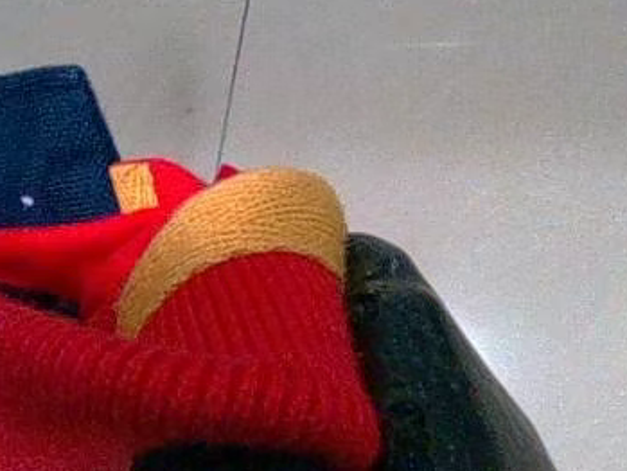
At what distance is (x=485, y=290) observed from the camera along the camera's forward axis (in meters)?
0.641

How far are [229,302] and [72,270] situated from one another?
2.03 inches

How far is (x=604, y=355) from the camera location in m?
0.623

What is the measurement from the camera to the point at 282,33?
2.318 ft

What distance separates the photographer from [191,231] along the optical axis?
7.6 centimetres

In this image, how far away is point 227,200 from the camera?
3.11 inches

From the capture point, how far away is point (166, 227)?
7.9 centimetres

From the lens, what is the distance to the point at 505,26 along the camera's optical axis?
680mm

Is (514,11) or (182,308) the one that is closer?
(182,308)

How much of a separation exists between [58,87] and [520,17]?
64.2cm

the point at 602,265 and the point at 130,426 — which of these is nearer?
the point at 130,426

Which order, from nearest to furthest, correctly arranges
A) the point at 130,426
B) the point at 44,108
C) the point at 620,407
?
the point at 130,426, the point at 44,108, the point at 620,407

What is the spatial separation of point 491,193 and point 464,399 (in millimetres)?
610

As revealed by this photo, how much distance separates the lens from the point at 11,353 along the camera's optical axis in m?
0.062

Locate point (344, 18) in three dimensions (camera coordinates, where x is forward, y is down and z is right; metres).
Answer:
(0.703, -0.212, 0.029)

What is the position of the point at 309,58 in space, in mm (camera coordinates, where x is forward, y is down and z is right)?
(697, -172, -5)

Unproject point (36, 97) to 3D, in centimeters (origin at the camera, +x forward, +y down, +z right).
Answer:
(10.9, -2.2, -4.4)

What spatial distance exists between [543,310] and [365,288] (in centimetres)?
59.1

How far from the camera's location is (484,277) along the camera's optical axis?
0.643m

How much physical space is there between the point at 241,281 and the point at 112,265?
46mm

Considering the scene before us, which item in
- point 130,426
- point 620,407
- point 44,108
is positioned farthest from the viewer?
point 620,407

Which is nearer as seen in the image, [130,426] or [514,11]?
[130,426]

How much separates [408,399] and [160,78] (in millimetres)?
690
